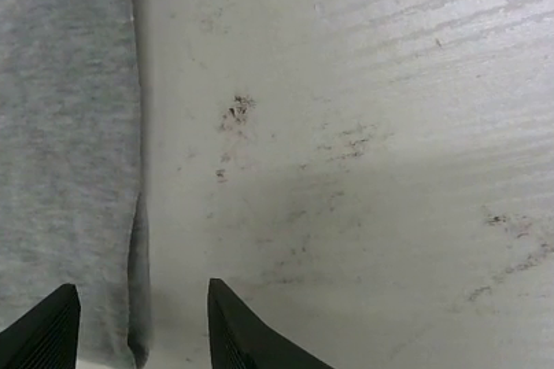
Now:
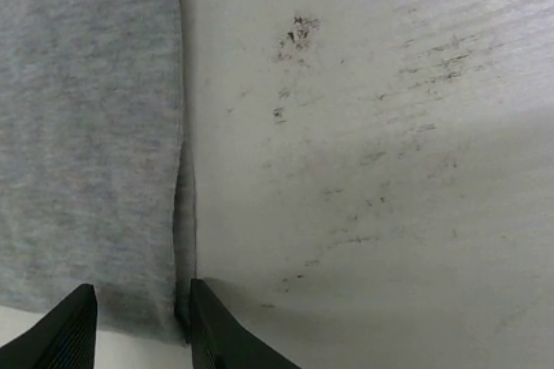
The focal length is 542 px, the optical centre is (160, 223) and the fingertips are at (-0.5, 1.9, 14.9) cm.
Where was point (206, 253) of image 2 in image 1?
[156, 290]
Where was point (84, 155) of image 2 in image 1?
[48, 200]
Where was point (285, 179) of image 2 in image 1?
[225, 229]
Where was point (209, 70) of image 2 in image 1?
[163, 135]
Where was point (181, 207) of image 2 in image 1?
[136, 249]
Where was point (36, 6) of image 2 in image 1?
[8, 65]
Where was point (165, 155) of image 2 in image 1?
[123, 205]
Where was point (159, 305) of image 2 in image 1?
[113, 335]
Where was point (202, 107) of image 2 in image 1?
[156, 164]
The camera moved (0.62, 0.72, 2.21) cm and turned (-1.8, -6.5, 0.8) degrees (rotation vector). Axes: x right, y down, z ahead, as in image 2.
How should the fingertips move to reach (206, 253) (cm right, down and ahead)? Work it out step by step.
Match in image 1: (156, 290)
Lens distortion: small
Without the rotation = (156, 290) rotated by (1.8, 6.5, -0.8) degrees = (218, 273)
Parallax in y = 273 - 253 = 20 px
Pixels from centre = 273 - 223 = 50 px
Depth = (focal length * move down - pixels from centre * move ahead) / parallax = (542 * 0.72 - 50 * 2.21) / 20 = (390.24 - 110.5) / 20 = 279.74 / 20 = 14.0 cm
Right of the camera = (x - centre x) * depth / focal length = (206 - 160) * 14.0 / 542 = 1.2 cm
Down from the camera = (y - centre y) * depth / focal length = (253 - 223) * 14.0 / 542 = 0.8 cm
Offset = (right, down, depth) - fingertips = (1.2, 0.8, 14.0) - (-0.5, 1.9, 14.9) = (1.7, -1.1, -0.9) cm
Would closing now pinch that exact spot? maybe
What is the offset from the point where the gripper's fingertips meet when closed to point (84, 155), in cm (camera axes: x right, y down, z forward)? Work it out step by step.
Match in image 1: (48, 200)
Lens distortion: small
Without the rotation = (48, 200) rotated by (1.8, 6.5, -0.8) degrees = (110, 185)
Parallax in y = 185 - 155 = 30 px
Pixels from centre = 185 - 223 = -38 px
Depth = (focal length * move down - pixels from centre * move ahead) / parallax = (542 * 0.72 - (-38) * 2.21) / 30 = (390.24 - (-83.98)) / 30 = 474.22 / 30 = 15.8 cm
Right of the camera = (x - centre x) * depth / focal length = (84 - 160) * 15.8 / 542 = -2.2 cm
Down from the camera = (y - centre y) * depth / focal length = (155 - 223) * 15.8 / 542 = -2.0 cm
Offset = (right, down, depth) - fingertips = (-2.2, -2.0, 15.8) - (-0.5, 1.9, 14.9) = (-1.7, -3.9, 0.9) cm
Would closing now pinch that exact spot? no
